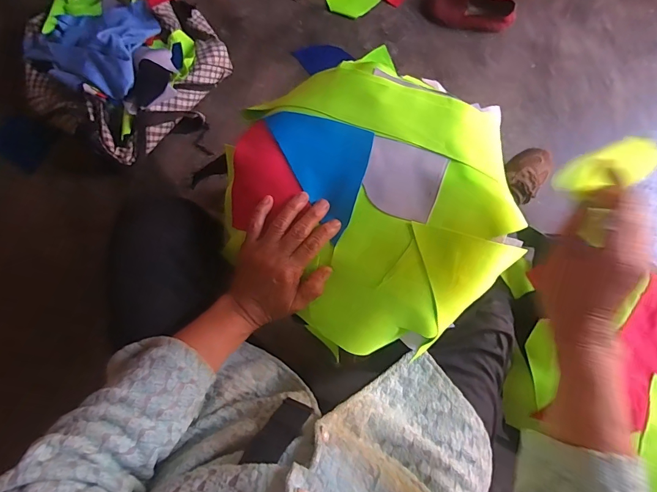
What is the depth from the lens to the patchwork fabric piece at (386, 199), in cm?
45.6
